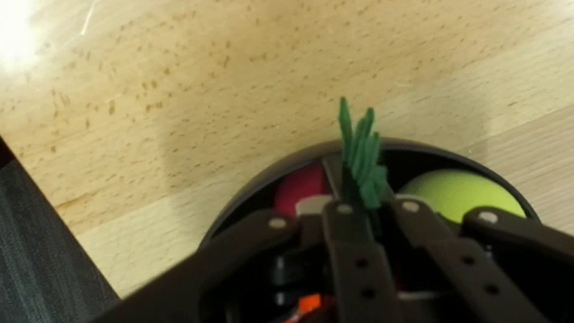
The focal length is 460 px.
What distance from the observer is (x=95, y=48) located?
228 mm

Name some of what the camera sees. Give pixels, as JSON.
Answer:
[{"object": "black bowl", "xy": [412, 162]}]

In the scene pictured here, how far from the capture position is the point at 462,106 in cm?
23.9

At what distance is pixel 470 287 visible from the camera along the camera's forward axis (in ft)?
0.283

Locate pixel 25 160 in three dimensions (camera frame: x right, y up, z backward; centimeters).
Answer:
(-14.0, 0.0, -24.6)

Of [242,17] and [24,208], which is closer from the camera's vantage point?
[242,17]

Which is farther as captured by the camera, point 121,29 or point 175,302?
point 121,29

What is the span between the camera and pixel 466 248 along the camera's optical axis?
0.326ft

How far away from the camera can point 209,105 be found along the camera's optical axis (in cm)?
23.8

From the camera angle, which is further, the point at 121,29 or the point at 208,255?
the point at 121,29

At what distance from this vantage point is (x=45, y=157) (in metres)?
0.245

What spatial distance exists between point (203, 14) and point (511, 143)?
173mm

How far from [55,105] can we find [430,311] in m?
0.216

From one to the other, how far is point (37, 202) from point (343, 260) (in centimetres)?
125.4

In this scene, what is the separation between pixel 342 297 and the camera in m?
0.084

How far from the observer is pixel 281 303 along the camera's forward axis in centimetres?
11.8

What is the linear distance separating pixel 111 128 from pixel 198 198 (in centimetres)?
5.9

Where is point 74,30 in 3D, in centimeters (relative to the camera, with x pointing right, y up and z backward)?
(-10.4, 6.4, -22.6)
